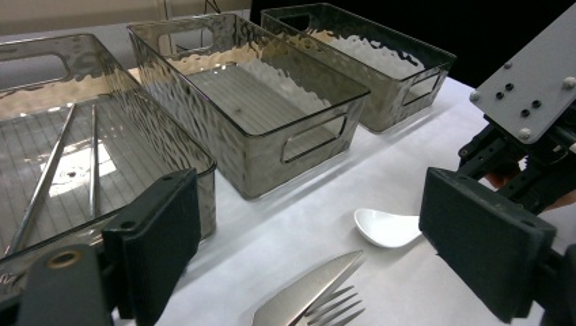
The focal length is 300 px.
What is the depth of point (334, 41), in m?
0.553
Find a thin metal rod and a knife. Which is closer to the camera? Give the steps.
Thin metal rod: at (45, 182), depth ≈ 25.9 cm
Knife: at (317, 284), depth ≈ 22.0 cm
Comparison: 22.0 < 25.9
Closer to the camera: knife
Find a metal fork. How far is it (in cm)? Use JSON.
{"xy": [330, 307], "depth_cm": 21.1}
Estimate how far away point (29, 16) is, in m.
1.125
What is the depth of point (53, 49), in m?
0.309
